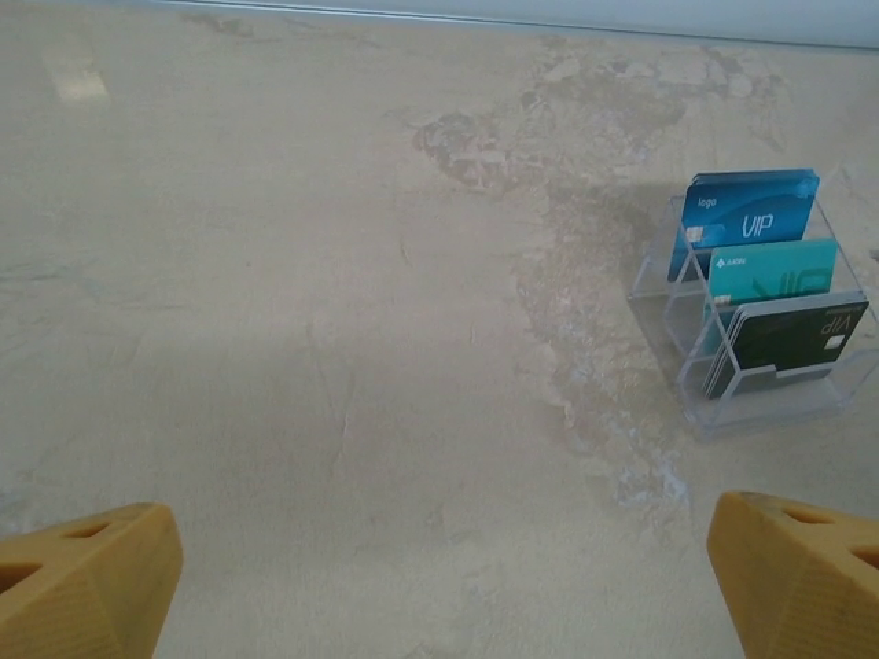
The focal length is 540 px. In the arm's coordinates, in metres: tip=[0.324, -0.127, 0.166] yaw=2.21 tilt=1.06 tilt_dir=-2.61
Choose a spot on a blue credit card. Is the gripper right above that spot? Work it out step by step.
Blue credit card: at (751, 209)
Where the gripper would land: (369, 616)
Error right in the picture ≈ 0.192 m
Error up in the picture ≈ 0.196 m
Picture right, in the arm's axes = (cos(yaw), sin(yaw)) = (cos(2.21), sin(2.21)) = (-0.597, 0.803)
Picture up, in the arm's axes = (-sin(yaw), cos(yaw)) = (-0.803, -0.597)
Move = error right * picture right + error up * picture up = 0.192 * (-0.597, 0.803) + 0.196 * (-0.803, -0.597) = (-0.272, 0.037) m
Target = tip + move = (0.324, -0.127) + (-0.272, 0.037) = (0.052, -0.090) m
Distance to move = sqrt((-0.272)^2 + 0.037^2) = 0.275 m
Lined up (within 0.02 m)? 0.275 >= 0.02, so no
